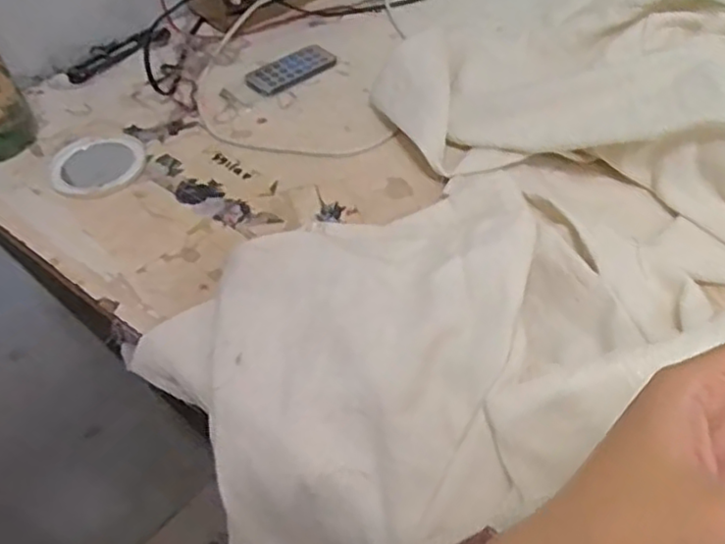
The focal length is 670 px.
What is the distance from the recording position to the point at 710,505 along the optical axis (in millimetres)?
197

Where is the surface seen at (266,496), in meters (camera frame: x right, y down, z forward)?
(-0.050, 0.120, 0.374)

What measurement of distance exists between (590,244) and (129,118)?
0.424 meters

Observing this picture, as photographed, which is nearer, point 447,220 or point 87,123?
point 447,220

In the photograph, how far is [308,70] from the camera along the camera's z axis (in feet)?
2.140

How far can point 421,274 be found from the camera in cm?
41.8

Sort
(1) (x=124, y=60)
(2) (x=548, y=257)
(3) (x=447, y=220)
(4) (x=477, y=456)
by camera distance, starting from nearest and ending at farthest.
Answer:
(4) (x=477, y=456), (2) (x=548, y=257), (3) (x=447, y=220), (1) (x=124, y=60)

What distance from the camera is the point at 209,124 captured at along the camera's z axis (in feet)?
1.998

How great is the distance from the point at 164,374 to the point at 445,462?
0.675ft

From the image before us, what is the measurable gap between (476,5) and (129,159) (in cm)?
40.3

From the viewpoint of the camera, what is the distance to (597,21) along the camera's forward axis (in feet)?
1.956

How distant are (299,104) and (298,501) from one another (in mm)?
376

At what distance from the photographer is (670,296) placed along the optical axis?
0.401m

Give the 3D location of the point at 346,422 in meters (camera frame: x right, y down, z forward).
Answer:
(-0.007, 0.081, 0.368)

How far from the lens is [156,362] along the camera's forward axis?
1.490 ft

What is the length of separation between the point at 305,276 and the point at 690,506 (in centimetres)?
26.6

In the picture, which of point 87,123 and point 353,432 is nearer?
point 353,432

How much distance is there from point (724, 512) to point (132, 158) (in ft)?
1.679

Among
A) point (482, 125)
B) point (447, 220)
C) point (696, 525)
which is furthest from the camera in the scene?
point (482, 125)

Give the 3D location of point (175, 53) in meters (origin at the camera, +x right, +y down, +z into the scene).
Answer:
(-0.185, -0.219, 0.687)

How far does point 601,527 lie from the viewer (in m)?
0.211

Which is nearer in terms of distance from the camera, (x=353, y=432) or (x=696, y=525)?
(x=696, y=525)

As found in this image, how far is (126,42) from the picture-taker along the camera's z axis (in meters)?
0.705
